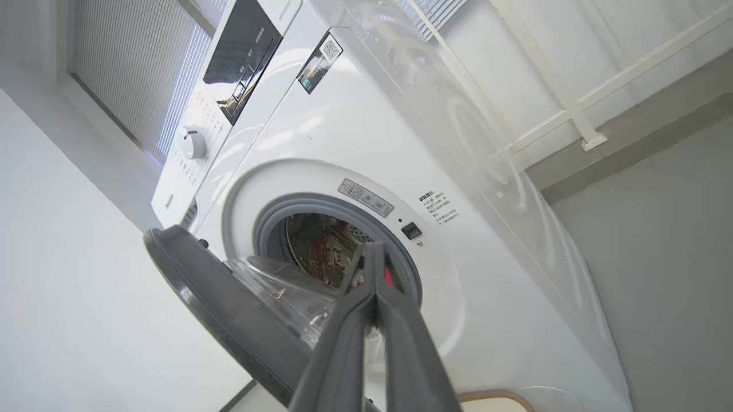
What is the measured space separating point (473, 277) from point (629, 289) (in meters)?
0.47

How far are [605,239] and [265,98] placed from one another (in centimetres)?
85.8

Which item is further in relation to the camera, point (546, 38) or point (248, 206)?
point (546, 38)

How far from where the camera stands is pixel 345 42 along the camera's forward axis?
0.28m

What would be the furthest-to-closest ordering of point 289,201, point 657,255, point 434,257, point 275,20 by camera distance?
1. point 657,255
2. point 289,201
3. point 434,257
4. point 275,20

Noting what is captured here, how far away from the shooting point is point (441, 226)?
34.5 centimetres

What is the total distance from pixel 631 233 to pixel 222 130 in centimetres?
91.3

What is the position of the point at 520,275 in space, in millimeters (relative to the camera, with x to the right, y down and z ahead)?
(184, 85, 333)

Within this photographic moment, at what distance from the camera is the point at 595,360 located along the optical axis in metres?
0.36

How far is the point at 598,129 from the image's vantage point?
97.0cm

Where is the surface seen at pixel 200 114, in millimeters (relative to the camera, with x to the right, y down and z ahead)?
(-244, -133, 410)

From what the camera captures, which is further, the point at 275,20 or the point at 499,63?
the point at 499,63

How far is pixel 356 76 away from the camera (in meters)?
0.29

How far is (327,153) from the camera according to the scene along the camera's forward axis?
35.5 centimetres

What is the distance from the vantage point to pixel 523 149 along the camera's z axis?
108.1 cm

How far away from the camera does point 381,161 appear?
332 mm

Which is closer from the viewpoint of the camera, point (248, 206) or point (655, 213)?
point (248, 206)

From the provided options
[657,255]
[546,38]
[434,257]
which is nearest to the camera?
[434,257]

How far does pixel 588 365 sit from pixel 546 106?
2.971ft

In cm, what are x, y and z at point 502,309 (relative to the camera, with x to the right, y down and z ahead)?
(18.1, 14.0, 37.0)

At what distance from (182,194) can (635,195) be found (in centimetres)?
109.3

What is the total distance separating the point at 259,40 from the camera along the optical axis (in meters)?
0.32

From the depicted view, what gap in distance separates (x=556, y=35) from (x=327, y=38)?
0.96 meters
